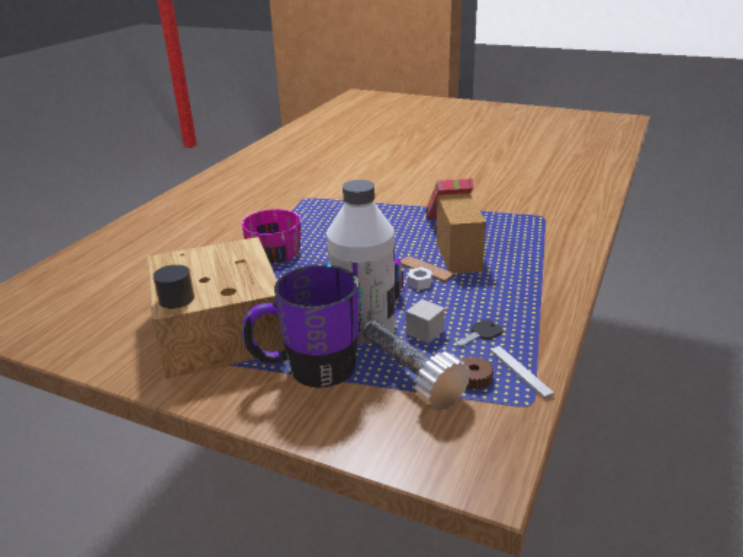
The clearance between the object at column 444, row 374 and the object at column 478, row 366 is 0.7 cm.
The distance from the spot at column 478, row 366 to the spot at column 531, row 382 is 5.0 cm.
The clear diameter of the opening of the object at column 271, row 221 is 7.0 cm.
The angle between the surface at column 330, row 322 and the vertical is 2°.
